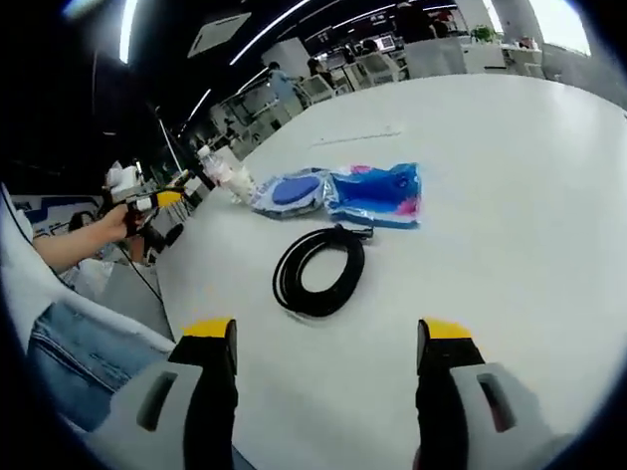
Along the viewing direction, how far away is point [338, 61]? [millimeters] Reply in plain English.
Relative to the camera, point [338, 61] sits at a depth of 2584 millimeters.

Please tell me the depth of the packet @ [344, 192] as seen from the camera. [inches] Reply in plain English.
The estimated depth of the packet @ [344, 192] from the camera is 11.4 inches.

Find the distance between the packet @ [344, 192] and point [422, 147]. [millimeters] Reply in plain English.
A straight line from the packet @ [344, 192] to point [422, 147] would be 168 millimeters long.

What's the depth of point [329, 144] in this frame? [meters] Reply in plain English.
The camera sees point [329, 144] at a depth of 0.492 meters.

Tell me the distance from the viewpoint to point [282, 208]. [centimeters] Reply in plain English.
The distance between the lens and point [282, 208] is 36.0 centimeters.

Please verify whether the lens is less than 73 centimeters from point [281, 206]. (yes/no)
Yes

